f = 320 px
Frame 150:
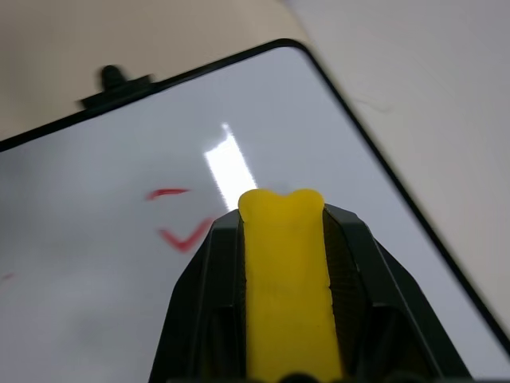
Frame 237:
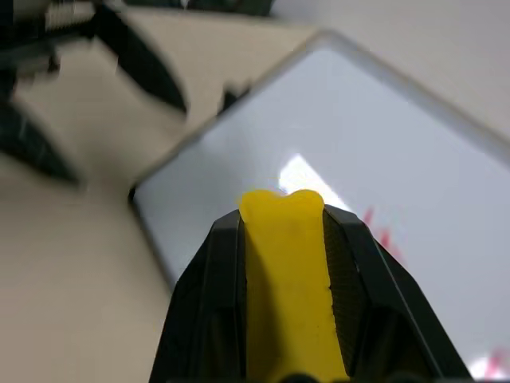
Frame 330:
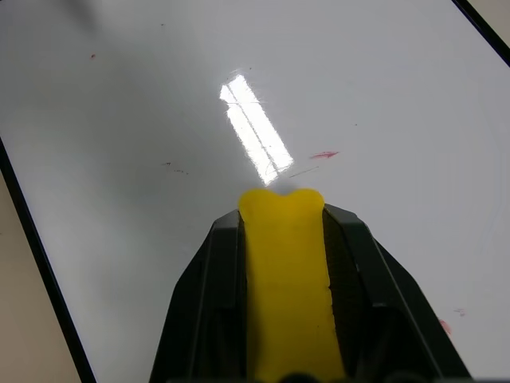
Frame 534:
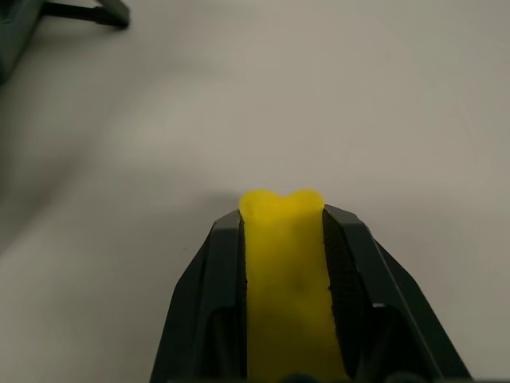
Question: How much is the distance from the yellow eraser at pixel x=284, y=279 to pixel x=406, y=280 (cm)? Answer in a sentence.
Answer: The estimated distance from pixel x=406, y=280 to the yellow eraser at pixel x=284, y=279 is 3.0 centimetres.

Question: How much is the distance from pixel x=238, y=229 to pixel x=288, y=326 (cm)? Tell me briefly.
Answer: Straight-line distance, pixel x=238, y=229 to pixel x=288, y=326: 2.7 centimetres.

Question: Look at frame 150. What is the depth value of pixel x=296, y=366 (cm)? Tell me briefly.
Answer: Pixel x=296, y=366 lies at roughly 7.1 centimetres from the camera.

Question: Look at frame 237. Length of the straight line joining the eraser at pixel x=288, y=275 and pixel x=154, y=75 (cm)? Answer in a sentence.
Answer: Measured point to point, the eraser at pixel x=288, y=275 and pixel x=154, y=75 are 15.0 centimetres apart.

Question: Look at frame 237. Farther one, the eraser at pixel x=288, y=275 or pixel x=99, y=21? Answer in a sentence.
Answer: Given the eraser at pixel x=288, y=275 and pixel x=99, y=21, the farther one from the lens is pixel x=99, y=21.

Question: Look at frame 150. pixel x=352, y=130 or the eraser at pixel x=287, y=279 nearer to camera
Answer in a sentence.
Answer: Out of pixel x=352, y=130 and the eraser at pixel x=287, y=279, closest to the camera is the eraser at pixel x=287, y=279.

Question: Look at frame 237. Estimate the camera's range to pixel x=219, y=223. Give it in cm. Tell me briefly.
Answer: Pixel x=219, y=223 has a depth from the camera of 9.2 centimetres.

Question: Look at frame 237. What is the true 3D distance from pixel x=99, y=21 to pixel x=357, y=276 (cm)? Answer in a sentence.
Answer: The actual distance between pixel x=99, y=21 and pixel x=357, y=276 is close to 19.3 centimetres.

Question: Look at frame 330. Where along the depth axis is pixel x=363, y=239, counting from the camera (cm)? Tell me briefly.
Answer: Measured from the camera, pixel x=363, y=239 is 7.5 centimetres away.

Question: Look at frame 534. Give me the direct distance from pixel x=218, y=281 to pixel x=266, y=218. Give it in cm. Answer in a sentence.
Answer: Pixel x=266, y=218 lies at a distance from pixel x=218, y=281 of about 3.3 centimetres.

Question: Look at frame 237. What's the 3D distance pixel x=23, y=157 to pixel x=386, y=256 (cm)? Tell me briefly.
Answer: As the crow flies, pixel x=23, y=157 to pixel x=386, y=256 is 13.8 centimetres.

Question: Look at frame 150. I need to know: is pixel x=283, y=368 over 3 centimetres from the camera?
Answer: Yes.

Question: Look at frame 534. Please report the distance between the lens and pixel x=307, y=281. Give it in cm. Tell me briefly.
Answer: The range from the camera to pixel x=307, y=281 is 8.4 centimetres.

